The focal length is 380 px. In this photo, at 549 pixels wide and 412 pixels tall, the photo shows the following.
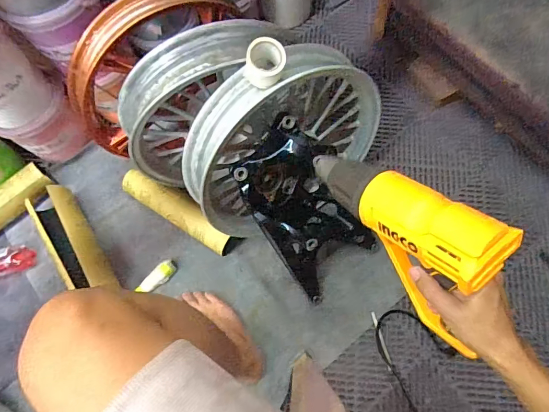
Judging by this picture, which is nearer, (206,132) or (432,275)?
(432,275)

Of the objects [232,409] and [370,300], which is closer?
[232,409]

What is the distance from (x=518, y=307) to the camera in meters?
0.778

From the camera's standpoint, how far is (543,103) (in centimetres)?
70.7

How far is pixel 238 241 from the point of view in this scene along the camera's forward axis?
0.832m

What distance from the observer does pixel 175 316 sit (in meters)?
0.468

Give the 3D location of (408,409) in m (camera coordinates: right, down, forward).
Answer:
(0.260, 0.392, 0.717)

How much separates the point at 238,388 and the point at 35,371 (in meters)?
0.179

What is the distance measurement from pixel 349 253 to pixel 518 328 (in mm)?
402

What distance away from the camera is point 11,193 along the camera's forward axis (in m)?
0.870

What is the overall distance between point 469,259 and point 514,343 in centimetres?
12.6

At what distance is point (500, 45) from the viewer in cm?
70.3

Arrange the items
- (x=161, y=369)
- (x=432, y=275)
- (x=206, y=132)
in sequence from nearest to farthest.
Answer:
(x=161, y=369) → (x=432, y=275) → (x=206, y=132)

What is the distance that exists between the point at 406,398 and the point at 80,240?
72.5cm

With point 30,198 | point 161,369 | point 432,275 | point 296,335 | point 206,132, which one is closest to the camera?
point 161,369

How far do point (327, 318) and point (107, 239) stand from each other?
51.7 cm

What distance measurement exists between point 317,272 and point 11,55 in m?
0.668

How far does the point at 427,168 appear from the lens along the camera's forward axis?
900mm

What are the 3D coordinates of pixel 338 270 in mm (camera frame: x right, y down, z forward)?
(136, 135, 790)

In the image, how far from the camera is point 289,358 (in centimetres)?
74.7

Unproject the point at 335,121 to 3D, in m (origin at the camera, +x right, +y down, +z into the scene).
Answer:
(0.116, -0.159, 0.711)

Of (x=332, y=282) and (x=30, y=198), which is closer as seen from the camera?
(x=332, y=282)

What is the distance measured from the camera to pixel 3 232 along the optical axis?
890 mm
